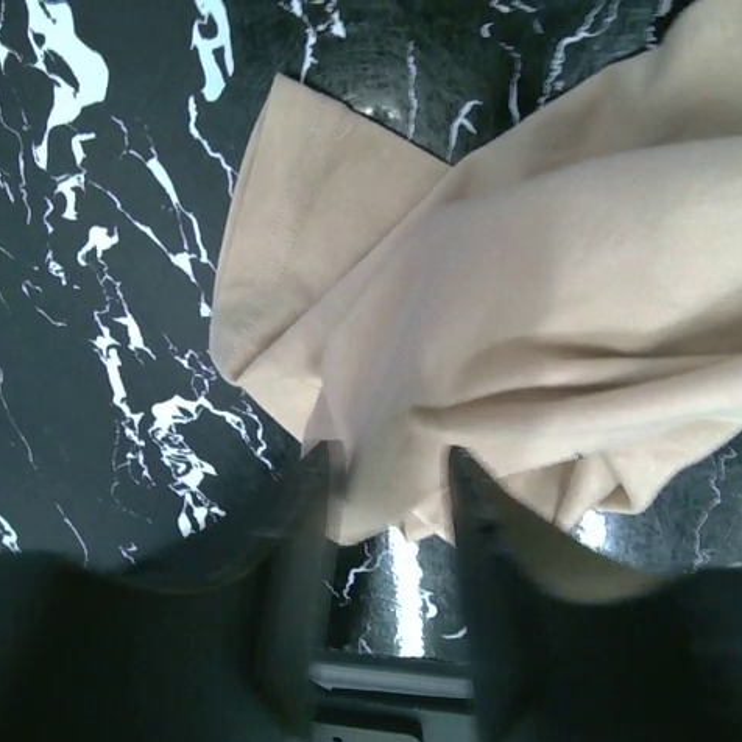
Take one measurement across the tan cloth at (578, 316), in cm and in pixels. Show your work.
Real span: about 13.4 cm
Edges: (540, 111), (614, 509)
Span in the image = sqrt((614 - 540)^2 + (509 - 111)^2) = 405 px
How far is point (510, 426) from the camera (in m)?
0.156
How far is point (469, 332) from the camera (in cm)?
15.5
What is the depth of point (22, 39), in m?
0.201
